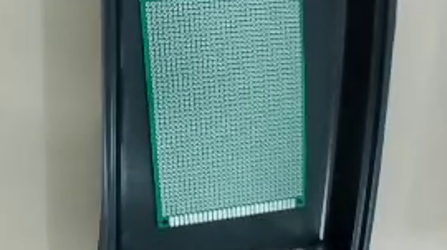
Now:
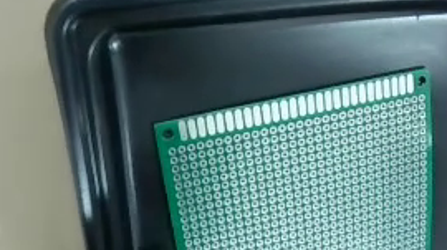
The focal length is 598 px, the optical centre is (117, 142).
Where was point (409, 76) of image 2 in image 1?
out of view
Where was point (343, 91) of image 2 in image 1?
out of view
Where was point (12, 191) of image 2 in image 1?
[50, 18]
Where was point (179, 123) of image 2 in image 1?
out of view
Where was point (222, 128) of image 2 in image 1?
out of view
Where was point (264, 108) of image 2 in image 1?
out of view
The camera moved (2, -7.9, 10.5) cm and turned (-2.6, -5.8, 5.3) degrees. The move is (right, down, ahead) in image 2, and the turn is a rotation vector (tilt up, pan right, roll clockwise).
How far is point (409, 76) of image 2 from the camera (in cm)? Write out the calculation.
Match in image 1: out of view, so can't triangulate
Depth by eye ≈ 15.3 cm
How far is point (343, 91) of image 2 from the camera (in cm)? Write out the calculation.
Match in image 1: out of view, so can't triangulate
Depth by eye ≈ 15.4 cm
